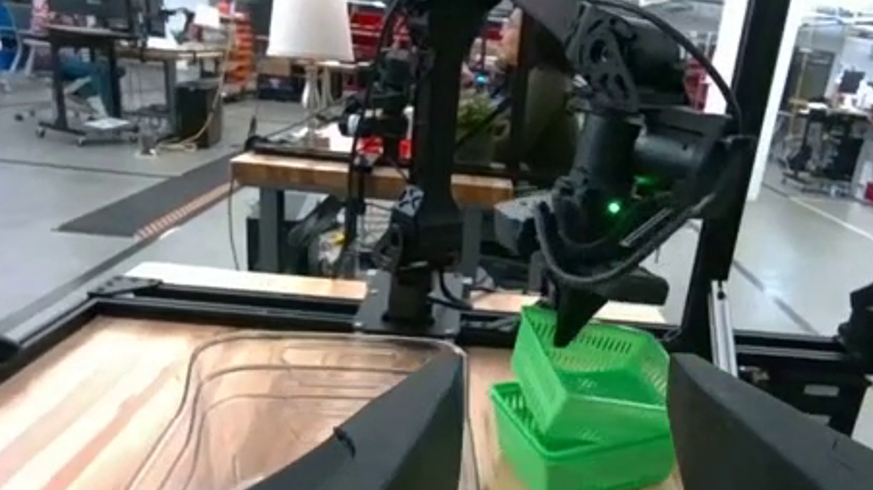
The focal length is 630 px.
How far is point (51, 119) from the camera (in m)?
5.161
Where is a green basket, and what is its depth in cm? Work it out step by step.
Location: (573, 473)
Edges: (498, 435), (649, 485)
Size in the image = √((649 − 498)² + (485 − 435)²) = 159 px
Actual size ≈ 13.8 cm
Depth = focal length × actual size ÷ size in the image = 630 × 13.8 ÷ 159 = 54.7 cm
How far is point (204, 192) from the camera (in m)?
4.243
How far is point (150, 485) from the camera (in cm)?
49.4
